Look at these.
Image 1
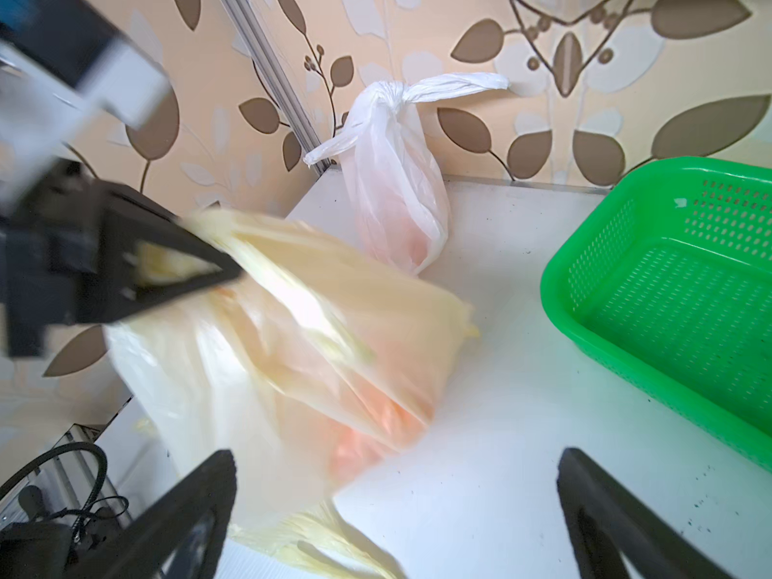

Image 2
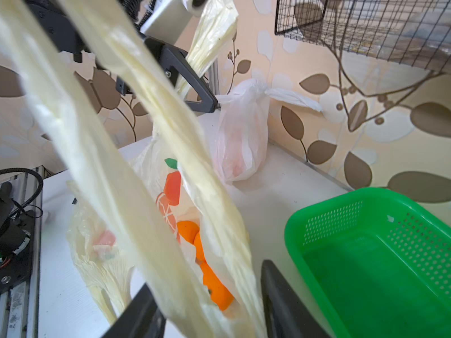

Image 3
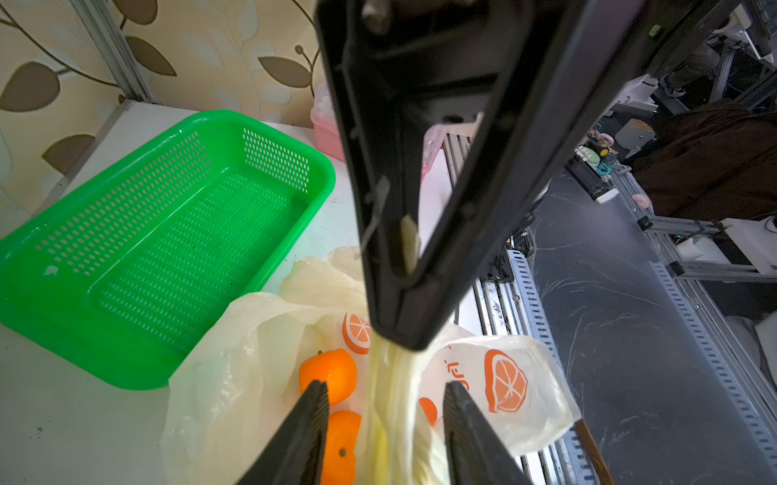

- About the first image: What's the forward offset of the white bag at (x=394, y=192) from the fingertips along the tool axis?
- 40.7 cm
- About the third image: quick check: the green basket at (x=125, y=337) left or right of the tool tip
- left
